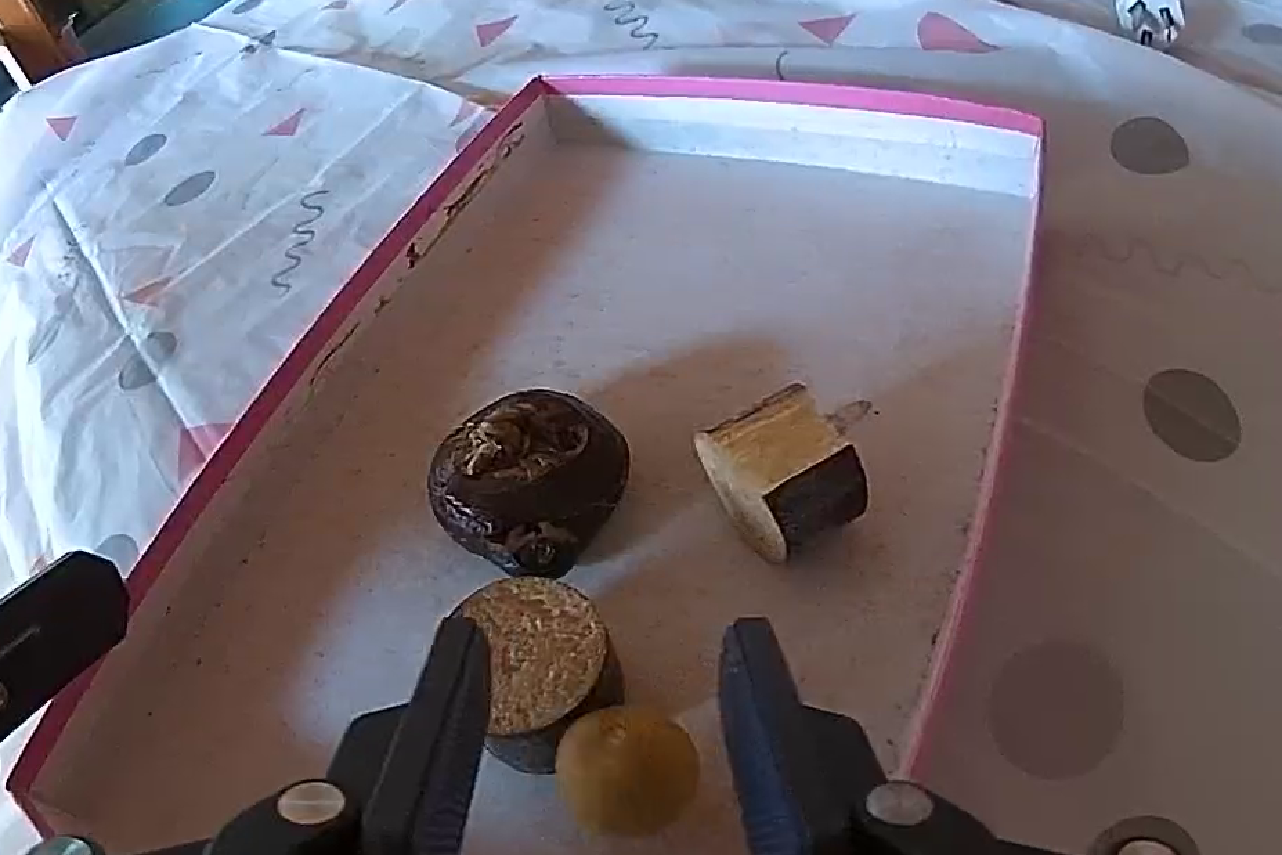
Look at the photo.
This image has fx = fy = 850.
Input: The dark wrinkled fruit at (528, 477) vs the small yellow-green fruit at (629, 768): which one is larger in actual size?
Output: dark wrinkled fruit
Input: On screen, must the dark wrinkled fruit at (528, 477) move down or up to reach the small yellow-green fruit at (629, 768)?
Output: down
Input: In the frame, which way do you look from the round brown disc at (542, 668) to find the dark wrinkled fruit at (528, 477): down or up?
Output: up
